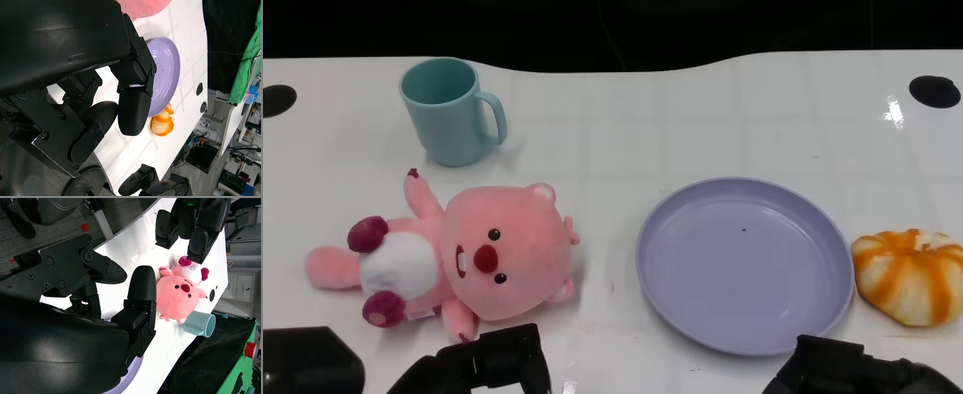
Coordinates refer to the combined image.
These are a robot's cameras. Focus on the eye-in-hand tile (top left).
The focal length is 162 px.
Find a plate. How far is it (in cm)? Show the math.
Pixel: (165, 69)
Opposite edges: (163, 37), (164, 107)
Apparent span = √((164 − 163)² + (107 − 37)²) = 70 px
True span ≈ 19.2 cm
Depth = focal length × true span / apparent span = 162 × 19.2 / 70 = 44.4 cm
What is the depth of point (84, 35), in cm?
6.8
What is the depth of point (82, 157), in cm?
9.2
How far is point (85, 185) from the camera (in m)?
1.10
